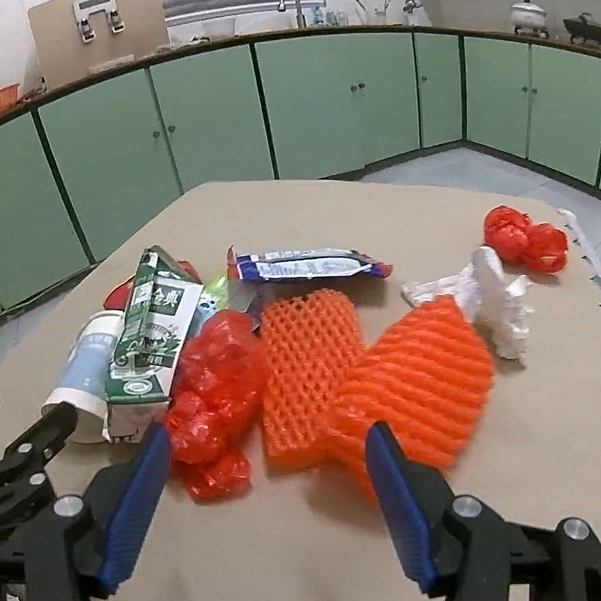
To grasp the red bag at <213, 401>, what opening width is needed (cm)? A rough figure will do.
roughly 5 centimeters

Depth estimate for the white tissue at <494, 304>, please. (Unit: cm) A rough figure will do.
roughly 24 centimeters

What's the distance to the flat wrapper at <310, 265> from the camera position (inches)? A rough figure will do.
roughly 13 inches

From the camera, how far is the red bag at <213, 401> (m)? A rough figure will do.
roughly 0.22 meters

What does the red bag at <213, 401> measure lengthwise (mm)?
roughly 112 millimeters

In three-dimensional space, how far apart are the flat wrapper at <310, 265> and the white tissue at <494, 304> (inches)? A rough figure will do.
roughly 6 inches

